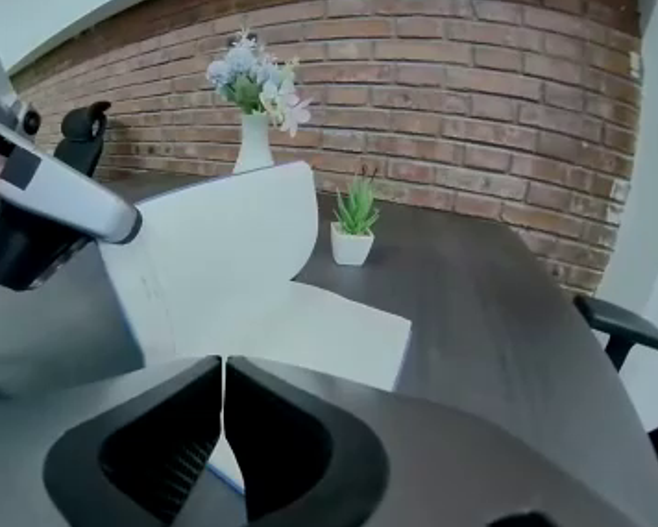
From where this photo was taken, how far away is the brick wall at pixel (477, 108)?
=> Depth: 0.633 m.
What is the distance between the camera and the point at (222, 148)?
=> It's about 0.813 m away.
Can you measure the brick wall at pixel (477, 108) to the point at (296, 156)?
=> Close to 0.491 m.
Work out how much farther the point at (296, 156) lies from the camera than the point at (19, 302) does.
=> My estimate is 0.574 m.
